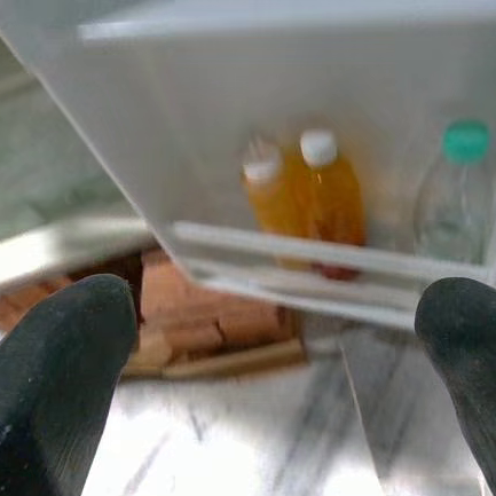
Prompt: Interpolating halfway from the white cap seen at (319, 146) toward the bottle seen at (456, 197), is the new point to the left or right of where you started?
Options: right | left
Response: right

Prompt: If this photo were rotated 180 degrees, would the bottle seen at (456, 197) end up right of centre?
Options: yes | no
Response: no

